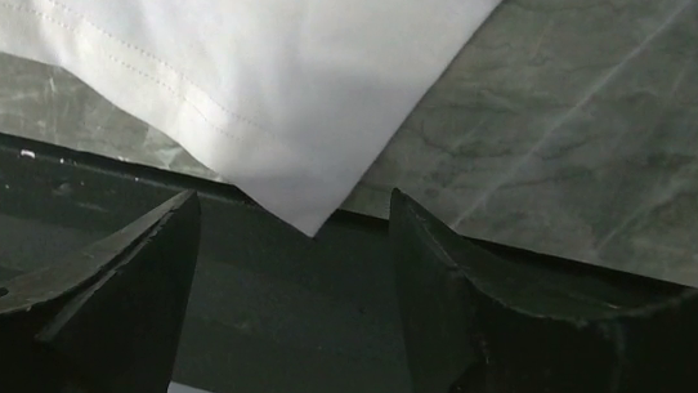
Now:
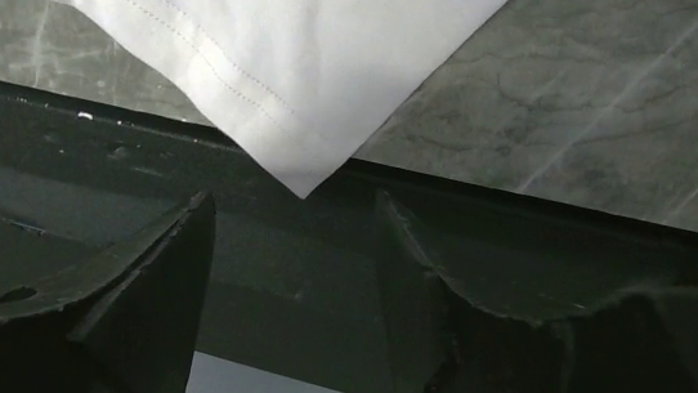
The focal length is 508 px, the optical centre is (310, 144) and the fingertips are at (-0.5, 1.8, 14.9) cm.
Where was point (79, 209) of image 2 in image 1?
[27, 242]
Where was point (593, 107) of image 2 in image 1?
[512, 154]
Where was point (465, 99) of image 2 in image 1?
[393, 145]
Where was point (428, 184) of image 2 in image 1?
[361, 226]
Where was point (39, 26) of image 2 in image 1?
out of view
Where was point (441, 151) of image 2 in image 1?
[373, 193]
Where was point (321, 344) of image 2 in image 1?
[271, 370]
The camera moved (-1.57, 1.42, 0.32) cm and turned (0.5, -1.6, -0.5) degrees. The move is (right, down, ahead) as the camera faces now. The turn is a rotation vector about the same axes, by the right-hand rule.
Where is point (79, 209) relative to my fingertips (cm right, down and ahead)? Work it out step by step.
Match in image 1: (27, 242)
Lens distortion: small
Corrected for the turn = (27, 242) rotated by (-0.5, 1.6, 0.5) degrees = (44, 243)
Disparity in x = 44 − 79 = -35 px
Pixels from centre = 44 − 310 = -266 px
Depth = (focal length × move right − pixels from centre × move ahead) / disparity = (508 × (-1.57) − (-266) × 0.32) / (-35) = (-797.56 − (-85.12)) / (-35) = -712.44 / (-35) = 20.4 cm
Right of the camera = (x − centre x) × depth / focal length = (79 − 310) × 20.4 / 508 = -9.3 cm
Down from the camera = (y − centre y) × depth / focal length = (209 − 144) × 20.4 / 508 = 2.6 cm
Offset = (right, down, depth) − fingertips = (-9.3, 2.6, 20.4) − (-0.5, 1.8, 14.9) = (-8.8, 0.8, 5.5) cm
Between the fingers? no
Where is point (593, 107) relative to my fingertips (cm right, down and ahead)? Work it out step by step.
Match in image 1: (512, 154)
Lens distortion: small
Corrected for the turn = (512, 154) rotated by (-0.5, 1.6, 0.5) degrees = (529, 160)
Disparity in x = 529 − 593 = -64 px
Pixels from centre = 529 − 310 = 219 px
Depth = (focal length × move right − pixels from centre × move ahead) / disparity = (508 × (-1.57) − 219 × 0.32) / (-64) = (-797.56 − 70.08) / (-64) = -867.64 / (-64) = 13.6 cm
Right of the camera = (x − centre x) × depth / focal length = (593 − 310) × 13.6 / 508 = 7.6 cm
Down from the camera = (y − centre y) × depth / focal length = (107 − 144) × 13.6 / 508 = -1.0 cm
Offset = (right, down, depth) − fingertips = (7.6, -1.0, 13.6) − (-0.5, 1.8, 14.9) = (8.1, -2.8, -1.3) cm
Between the fingers? no
